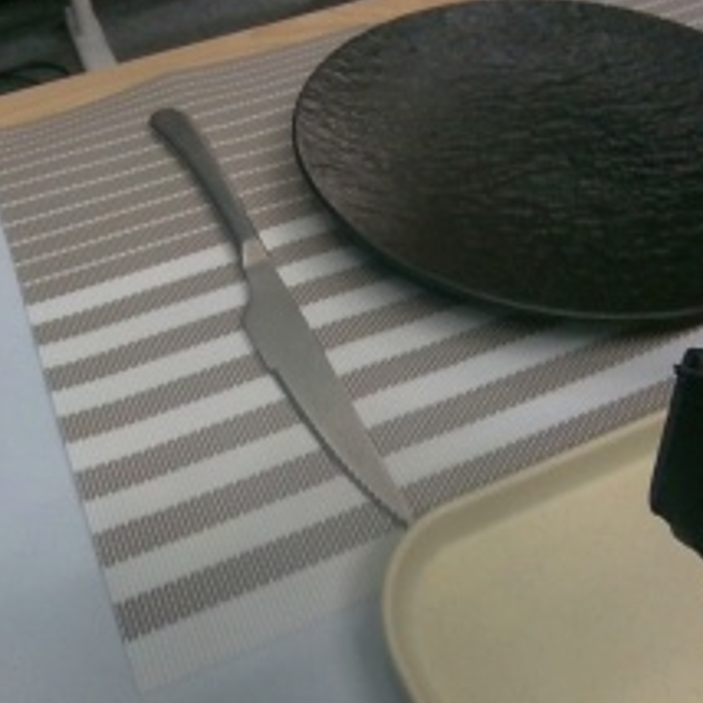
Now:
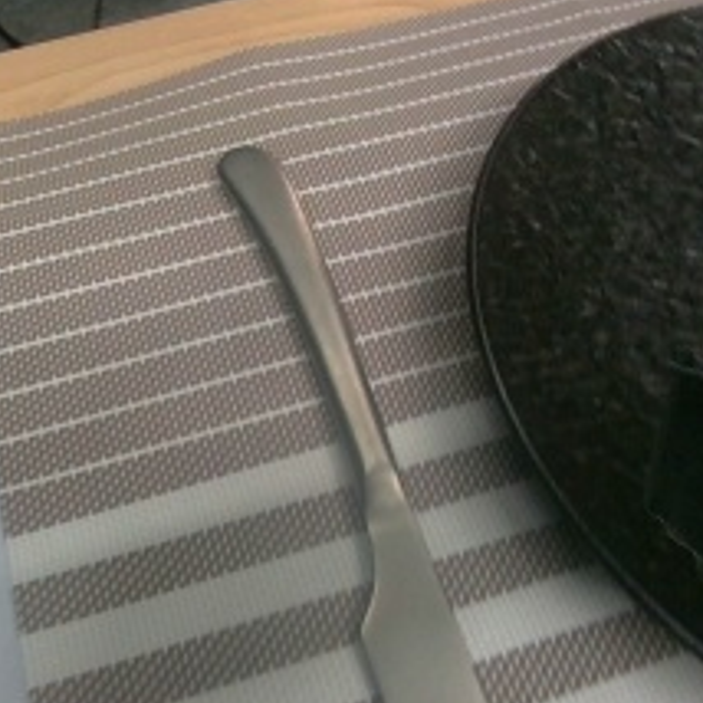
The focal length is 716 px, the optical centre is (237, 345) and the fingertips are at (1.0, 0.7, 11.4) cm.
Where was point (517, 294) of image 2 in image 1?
[326, 153]
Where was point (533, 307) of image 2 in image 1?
[337, 159]
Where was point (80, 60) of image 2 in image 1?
[60, 92]
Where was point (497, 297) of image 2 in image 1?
[314, 155]
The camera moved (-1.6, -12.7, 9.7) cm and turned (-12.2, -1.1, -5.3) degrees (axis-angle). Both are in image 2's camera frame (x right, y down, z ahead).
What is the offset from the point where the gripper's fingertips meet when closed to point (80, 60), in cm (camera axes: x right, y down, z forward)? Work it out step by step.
Match in image 1: (60, 92)
Lens distortion: small
Corrected for the turn = (60, 92) rotated by (12.2, 1.1, 5.3) degrees = (90, -112)
Shift in y = -112 - 60 = -172 px
Pixels from centre = -112 - 345 = -457 px
Depth = (focal length · move down - pixels from centre · move ahead) / shift = (716 · (-12.7) - (-457) · 9.7) / (-172) = (-9093.2 - (-4432.9)) / (-172) = -4660.3 / (-172) = 27.1 cm
Right of the camera = (x - centre x) · depth / focal length = (80 - 237) · 27.1 / 716 = -5.9 cm
Down from the camera = (y - centre y) · depth / focal length = (60 - 345) · 27.1 / 716 = -10.8 cm
Offset = (right, down, depth) - fingertips = (-5.9, -10.8, 27.1) - (1.0, 0.7, 11.4) = (-6.9, -11.5, 15.7) cm
Is that point where the fingertips would close? no
